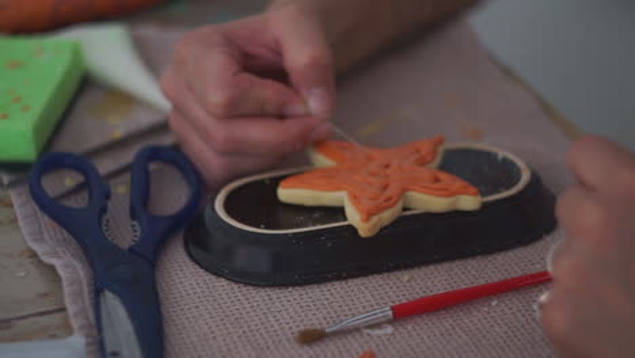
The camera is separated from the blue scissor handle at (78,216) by 51.2 centimetres.
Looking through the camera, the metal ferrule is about 46.8 centimetres away.
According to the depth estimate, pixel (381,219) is 49.3 centimetres from the camera.
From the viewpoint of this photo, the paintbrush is 47.7 centimetres away.
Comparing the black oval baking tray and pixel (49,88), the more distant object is pixel (49,88).
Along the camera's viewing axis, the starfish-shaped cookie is 51.2 centimetres out.
